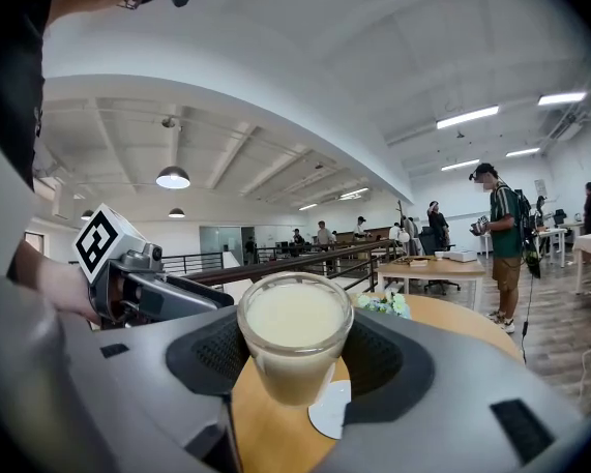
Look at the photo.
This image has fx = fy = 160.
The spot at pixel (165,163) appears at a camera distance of 336 centimeters.
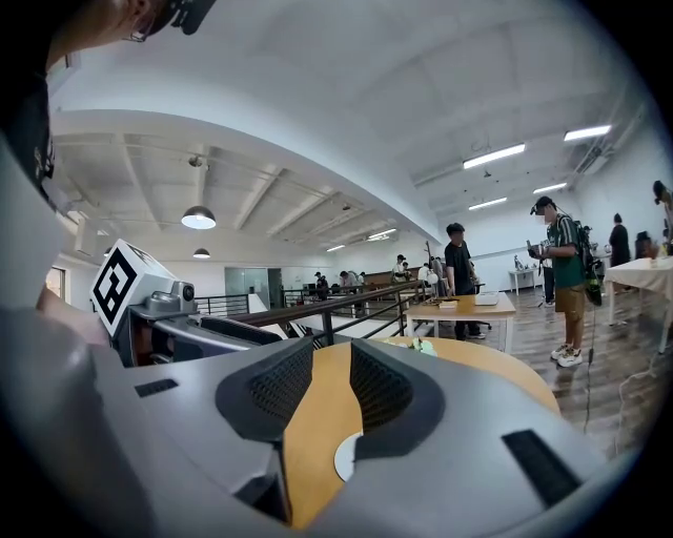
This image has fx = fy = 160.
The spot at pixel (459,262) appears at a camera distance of 180 centimeters.
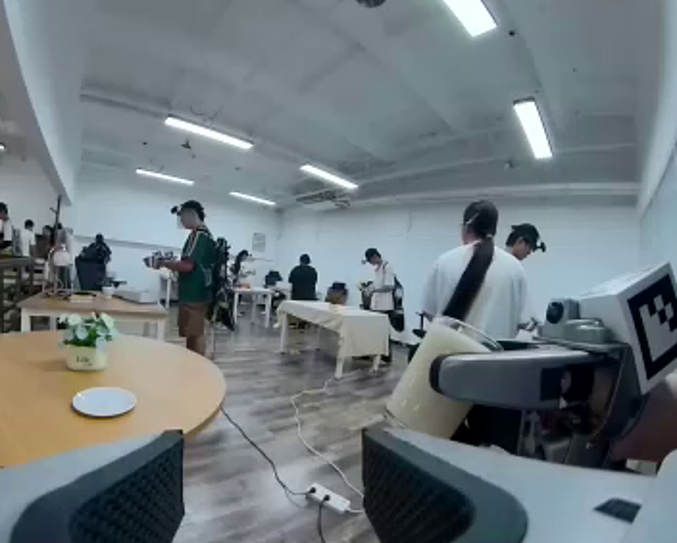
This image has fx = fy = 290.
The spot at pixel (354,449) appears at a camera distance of 178 centimeters.
